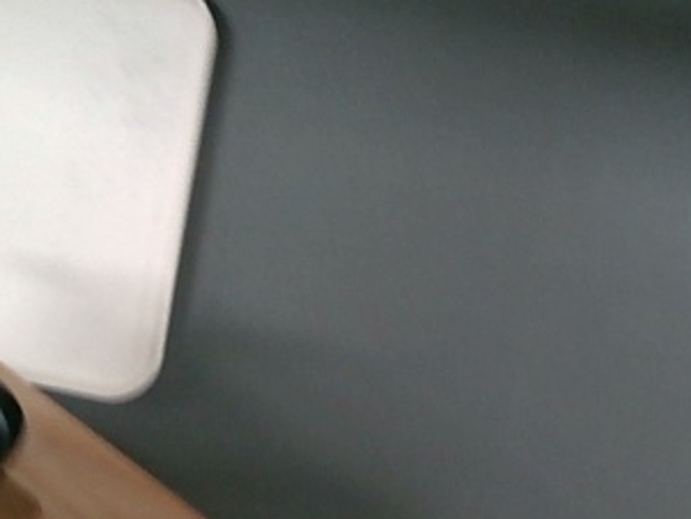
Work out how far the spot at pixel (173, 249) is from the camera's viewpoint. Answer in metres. Approx. 0.611 meters
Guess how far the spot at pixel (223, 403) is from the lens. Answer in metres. Approx. 0.604 meters
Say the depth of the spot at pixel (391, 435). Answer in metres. Approx. 0.582 meters
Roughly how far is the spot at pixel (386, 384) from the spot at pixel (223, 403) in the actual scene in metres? Approx. 0.110 meters
